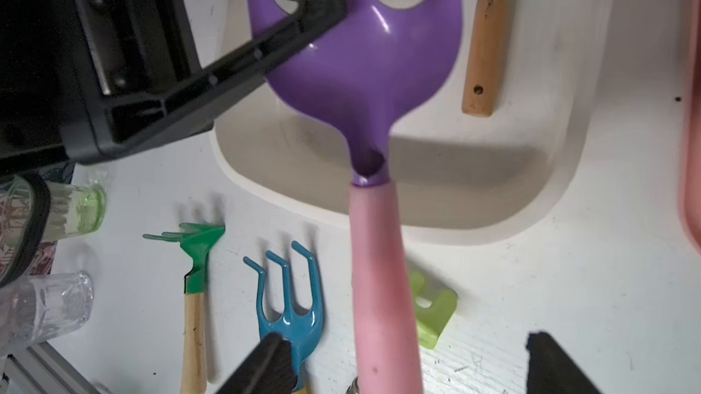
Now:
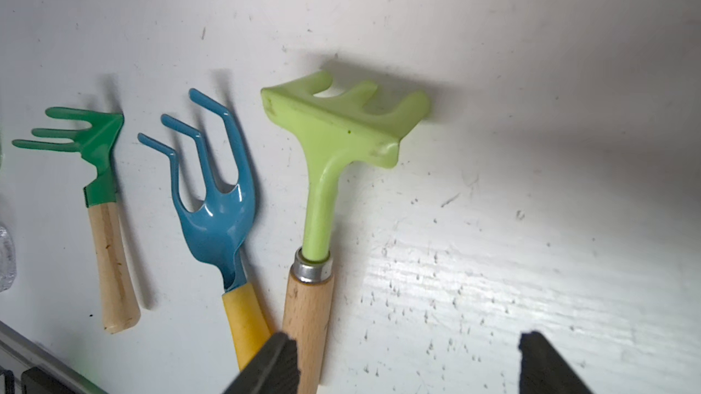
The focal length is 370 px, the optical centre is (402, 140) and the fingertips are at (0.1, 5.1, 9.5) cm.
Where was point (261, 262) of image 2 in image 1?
[316, 372]
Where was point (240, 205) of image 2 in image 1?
[311, 327]
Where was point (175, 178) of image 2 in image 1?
[260, 291]
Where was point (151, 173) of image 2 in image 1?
[237, 277]
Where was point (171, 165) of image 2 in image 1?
[259, 280]
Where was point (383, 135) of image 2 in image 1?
[426, 327]
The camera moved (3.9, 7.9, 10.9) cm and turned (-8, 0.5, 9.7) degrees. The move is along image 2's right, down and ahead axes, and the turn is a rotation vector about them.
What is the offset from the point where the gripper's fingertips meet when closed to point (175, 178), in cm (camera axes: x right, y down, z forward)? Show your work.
Same point in image 1: (260, 291)
Lens distortion: small
Without the rotation = (260, 291) rotated by (8, -0.5, -9.7) degrees = (285, 255)
Parallax in x = 285 − 175 = 110 px
Pixels from centre = 285 − 402 = -117 px
Depth = (focal length × move right − pixels from centre × move ahead) ÷ parallax = (370 × 3.9 − (-117) × 10.9) ÷ 110 = (1443 − (-1275.3)) ÷ 110 = 2718.3 ÷ 110 = 24.7 cm
Right of the camera = (x − centre x) × depth ÷ focal length = (175 − 402) × 24.7 ÷ 370 = -15.2 cm
Down from the camera = (y − centre y) × depth ÷ focal length = (178 − 140) × 24.7 ÷ 370 = 2.5 cm
Offset = (right, down, depth) − fingertips = (-15.2, 2.5, 24.7) − (0.1, 5.1, 9.5) = (-15.3, -2.6, 15.2) cm
Between the fingers? no
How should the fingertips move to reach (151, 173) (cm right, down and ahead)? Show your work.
Same point in image 1: (237, 277)
Lens distortion: small
Without the rotation = (237, 277) rotated by (8, -0.5, -9.7) degrees = (261, 246)
Parallax in x = 261 − 151 = 110 px
Pixels from centre = 261 − 402 = -141 px
Depth = (focal length × move right − pixels from centre × move ahead) ÷ parallax = (370 × 3.9 − (-141) × 10.9) ÷ 110 = (1443 − (-1536.9)) ÷ 110 = 2979.9 ÷ 110 = 27.1 cm
Right of the camera = (x − centre x) × depth ÷ focal length = (151 − 402) × 27.1 ÷ 370 = -18.4 cm
Down from the camera = (y − centre y) × depth ÷ focal length = (173 − 140) × 27.1 ÷ 370 = 2.4 cm
Offset = (right, down, depth) − fingertips = (-18.4, 2.4, 27.1) − (0.1, 5.1, 9.5) = (-18.5, -2.7, 17.6) cm
Between the fingers? no
